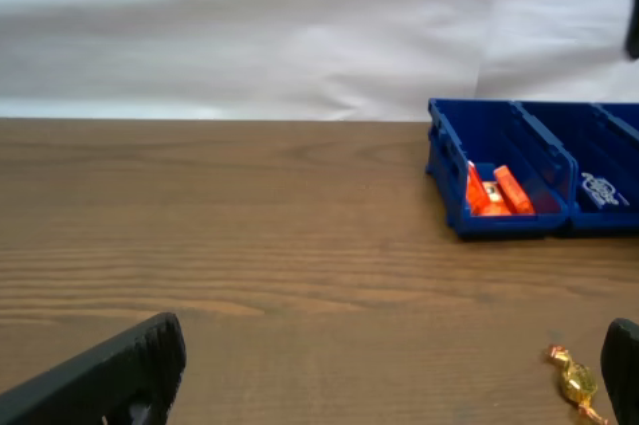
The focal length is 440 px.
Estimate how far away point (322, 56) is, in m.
0.57
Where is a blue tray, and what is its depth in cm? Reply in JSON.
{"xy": [630, 150], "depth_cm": 44.1}
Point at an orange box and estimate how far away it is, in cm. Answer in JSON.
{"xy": [514, 192], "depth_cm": 42.2}
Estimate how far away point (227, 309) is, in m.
0.32
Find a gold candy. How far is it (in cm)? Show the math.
Location: (576, 377)
Opposite edges: (563, 391), (594, 378)
Apparent size = √((594 − 563)² + (391 − 378)²) = 34 px
True size ≈ 2.2 cm
Distance = focal length × true size / apparent size = 440 × 2.2 / 34 = 28.5 cm
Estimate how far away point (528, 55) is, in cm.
59.9
